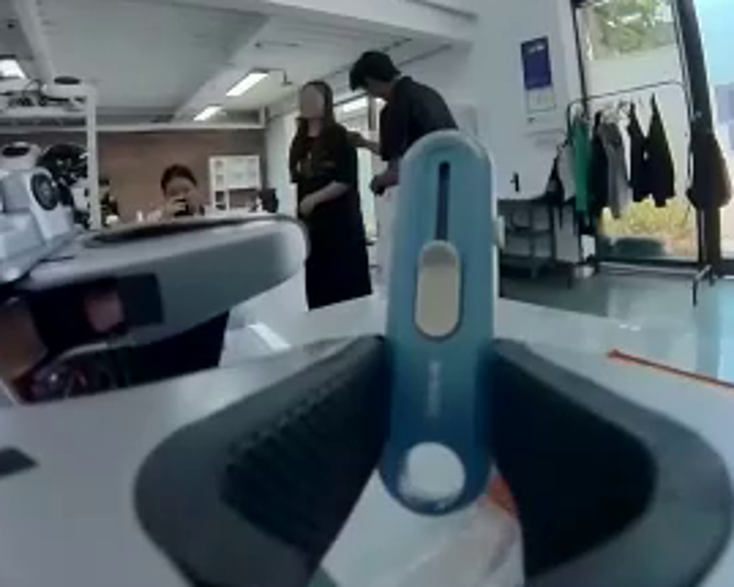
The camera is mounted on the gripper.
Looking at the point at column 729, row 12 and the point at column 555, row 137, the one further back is the point at column 555, row 137.
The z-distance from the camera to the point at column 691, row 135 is 7.1 feet.
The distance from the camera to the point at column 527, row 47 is 9.7 feet.
